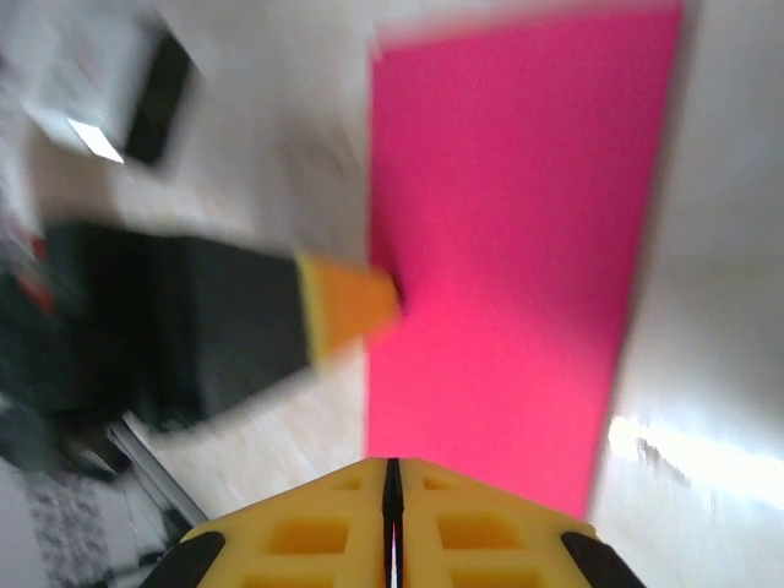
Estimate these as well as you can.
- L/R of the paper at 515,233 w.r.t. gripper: right
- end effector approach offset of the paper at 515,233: 57 millimeters
